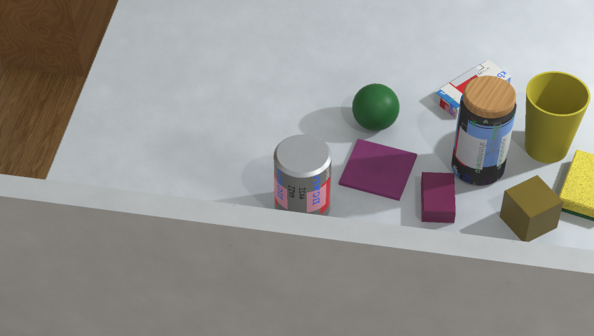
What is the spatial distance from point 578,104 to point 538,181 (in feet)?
0.460

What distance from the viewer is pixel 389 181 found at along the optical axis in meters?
1.657

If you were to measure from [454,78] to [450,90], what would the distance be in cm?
5.3

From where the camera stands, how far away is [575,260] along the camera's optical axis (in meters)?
0.824

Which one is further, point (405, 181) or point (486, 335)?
point (405, 181)

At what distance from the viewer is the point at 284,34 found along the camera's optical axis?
186.3 cm

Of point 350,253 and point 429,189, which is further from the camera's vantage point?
point 429,189

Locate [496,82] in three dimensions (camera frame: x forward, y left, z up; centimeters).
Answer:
(158.3, -26.0, 11.1)

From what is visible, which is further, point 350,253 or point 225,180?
point 225,180

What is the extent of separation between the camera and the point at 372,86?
169.5 cm

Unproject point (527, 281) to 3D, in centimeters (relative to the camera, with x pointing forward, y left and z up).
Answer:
(83.5, -15.8, -7.8)

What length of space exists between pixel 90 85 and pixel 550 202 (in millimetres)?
687

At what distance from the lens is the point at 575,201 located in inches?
63.31

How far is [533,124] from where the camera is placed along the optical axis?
5.374ft

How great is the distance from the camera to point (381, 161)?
168.1cm

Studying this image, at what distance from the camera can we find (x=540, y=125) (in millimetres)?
1628

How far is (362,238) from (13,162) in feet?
7.027
